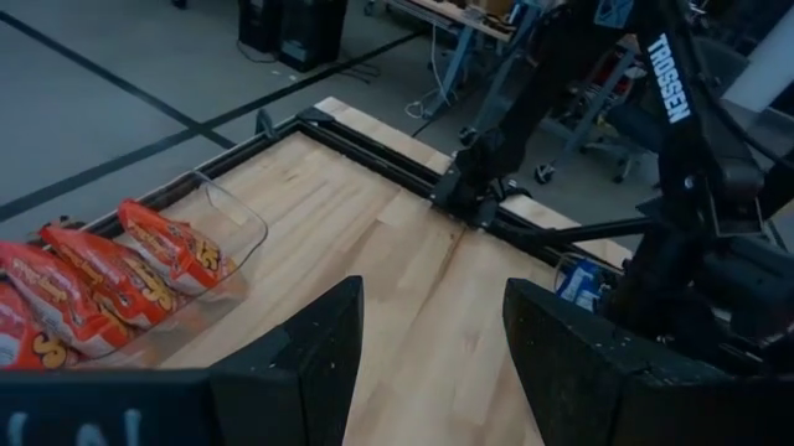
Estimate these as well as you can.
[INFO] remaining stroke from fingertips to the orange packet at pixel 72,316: 18.6 centimeters
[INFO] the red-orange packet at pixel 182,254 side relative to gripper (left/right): left
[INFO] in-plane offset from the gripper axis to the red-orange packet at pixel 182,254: left: 24.2 centimeters / down: 11.7 centimeters
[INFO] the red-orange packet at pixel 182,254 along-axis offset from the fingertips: 29.1 centimeters
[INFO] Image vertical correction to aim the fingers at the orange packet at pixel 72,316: down
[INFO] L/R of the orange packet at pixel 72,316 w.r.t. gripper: left
